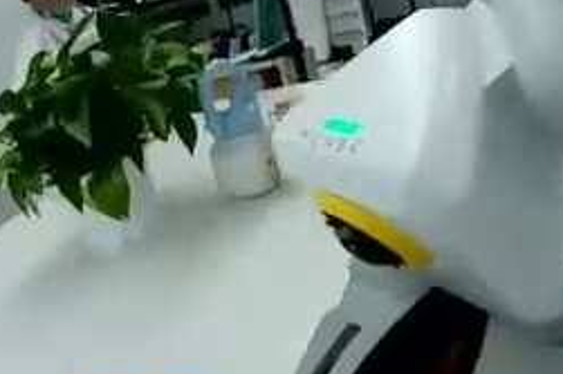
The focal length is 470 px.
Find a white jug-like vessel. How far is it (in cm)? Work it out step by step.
Location: (238, 137)
Edge pixels: (209, 134), (266, 122)
Size in the image = sqrt((266 - 209)^2 + (134 - 122)^2) = 58 px
Real size: about 8.7 cm
Distance from the camera = focal length * real size / size in the image = 470 * 8.7 / 58 = 70.5 cm
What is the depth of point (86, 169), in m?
0.56
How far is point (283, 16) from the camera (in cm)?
176.5
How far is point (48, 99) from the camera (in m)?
0.52
